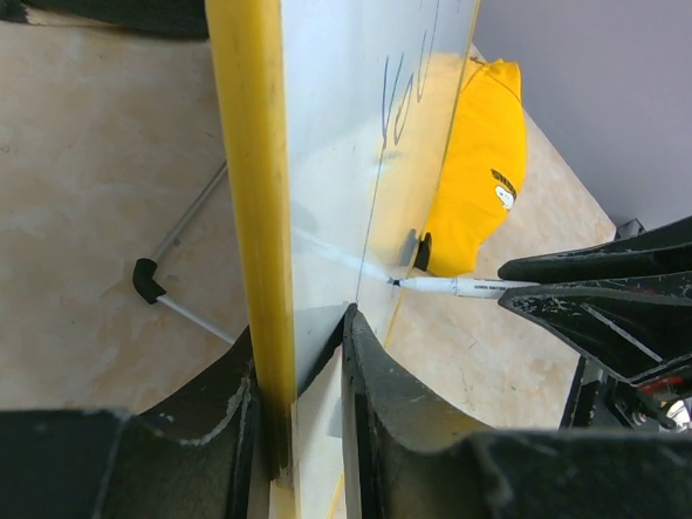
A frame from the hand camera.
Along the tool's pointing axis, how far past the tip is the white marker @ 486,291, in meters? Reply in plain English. The white marker @ 486,291 lies ahead of the gripper tips, along the gripper axis, by 0.072 m.
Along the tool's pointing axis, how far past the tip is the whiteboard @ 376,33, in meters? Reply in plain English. The whiteboard @ 376,33 lies ahead of the gripper tips, along the gripper axis, by 0.018 m.
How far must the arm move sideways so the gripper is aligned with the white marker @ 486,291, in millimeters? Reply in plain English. The lateral shift required before the jaws line up with the white marker @ 486,291 is 91 mm right.
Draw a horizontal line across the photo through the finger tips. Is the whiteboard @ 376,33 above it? Yes.
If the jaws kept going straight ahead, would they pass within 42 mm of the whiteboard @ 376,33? No
